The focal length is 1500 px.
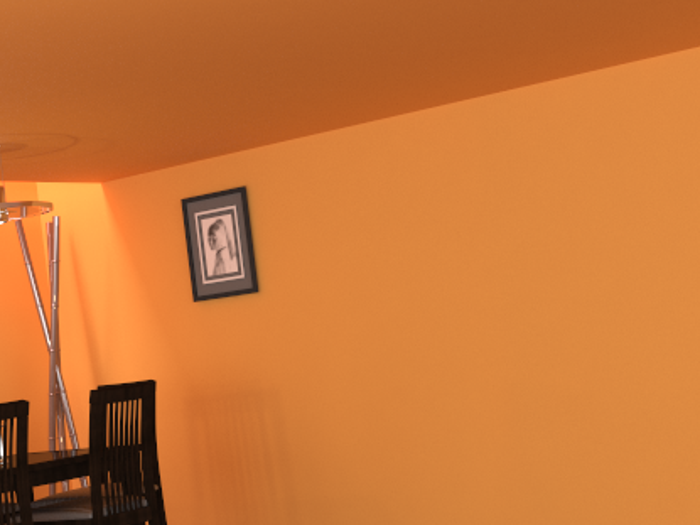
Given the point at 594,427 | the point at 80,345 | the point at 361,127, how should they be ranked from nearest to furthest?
the point at 594,427, the point at 361,127, the point at 80,345

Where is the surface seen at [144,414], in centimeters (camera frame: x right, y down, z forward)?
(-71, 53, 514)

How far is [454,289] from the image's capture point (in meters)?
5.81

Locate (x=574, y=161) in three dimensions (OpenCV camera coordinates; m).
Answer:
(0.82, -0.37, 5.51)

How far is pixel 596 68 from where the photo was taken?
5.40 m

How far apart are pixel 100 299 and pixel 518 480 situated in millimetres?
2268

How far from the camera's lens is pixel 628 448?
5.41 m

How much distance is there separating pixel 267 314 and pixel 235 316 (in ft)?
0.58

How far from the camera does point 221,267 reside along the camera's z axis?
6.45 metres

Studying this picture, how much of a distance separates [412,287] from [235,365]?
3.19 ft

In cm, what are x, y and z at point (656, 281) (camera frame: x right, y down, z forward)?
(108, 7, 534)

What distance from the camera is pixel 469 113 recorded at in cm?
575

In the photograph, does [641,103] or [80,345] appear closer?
[641,103]

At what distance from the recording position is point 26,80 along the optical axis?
168 inches

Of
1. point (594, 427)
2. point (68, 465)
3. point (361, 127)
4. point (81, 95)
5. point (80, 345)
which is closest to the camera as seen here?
point (81, 95)

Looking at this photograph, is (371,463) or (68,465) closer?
(68,465)

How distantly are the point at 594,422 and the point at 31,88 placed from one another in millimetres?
2396

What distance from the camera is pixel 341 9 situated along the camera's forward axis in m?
3.90

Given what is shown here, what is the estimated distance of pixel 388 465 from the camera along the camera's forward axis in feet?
19.7

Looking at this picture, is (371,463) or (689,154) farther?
(371,463)

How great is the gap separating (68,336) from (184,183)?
1024 millimetres

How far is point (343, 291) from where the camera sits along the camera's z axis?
611 centimetres

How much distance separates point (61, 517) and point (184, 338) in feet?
5.58
